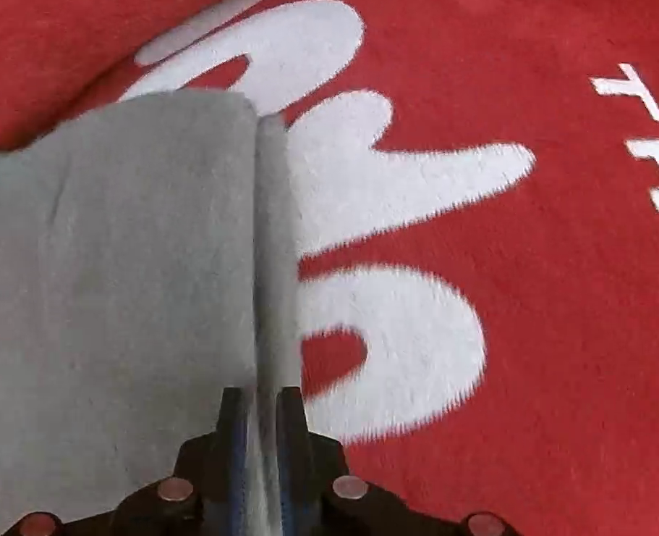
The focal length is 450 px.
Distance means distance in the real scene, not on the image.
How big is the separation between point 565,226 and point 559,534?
10.7 centimetres

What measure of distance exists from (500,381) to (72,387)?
156 millimetres

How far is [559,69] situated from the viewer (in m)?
0.151

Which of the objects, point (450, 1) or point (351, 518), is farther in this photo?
point (450, 1)

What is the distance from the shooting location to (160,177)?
0.151m

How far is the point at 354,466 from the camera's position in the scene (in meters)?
0.148

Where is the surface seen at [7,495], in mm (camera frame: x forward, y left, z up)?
(151, 149, -109)

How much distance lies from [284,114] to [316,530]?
161mm

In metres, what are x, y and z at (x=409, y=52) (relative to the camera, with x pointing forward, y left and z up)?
(0.171, -0.036, 0.090)

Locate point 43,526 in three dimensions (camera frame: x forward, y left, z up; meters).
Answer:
(0.056, 0.048, -0.045)

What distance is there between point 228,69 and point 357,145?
0.273ft

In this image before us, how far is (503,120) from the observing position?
15.5 cm

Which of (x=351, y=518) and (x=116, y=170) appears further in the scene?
(x=116, y=170)

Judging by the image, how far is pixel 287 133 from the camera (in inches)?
7.10

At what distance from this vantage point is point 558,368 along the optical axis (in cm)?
13.4

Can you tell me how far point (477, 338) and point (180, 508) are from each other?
10.9 centimetres

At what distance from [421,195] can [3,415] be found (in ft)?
0.668

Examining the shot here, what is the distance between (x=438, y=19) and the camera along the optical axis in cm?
17.0

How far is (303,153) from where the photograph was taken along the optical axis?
17.7cm

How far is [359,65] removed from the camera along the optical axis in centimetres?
17.7
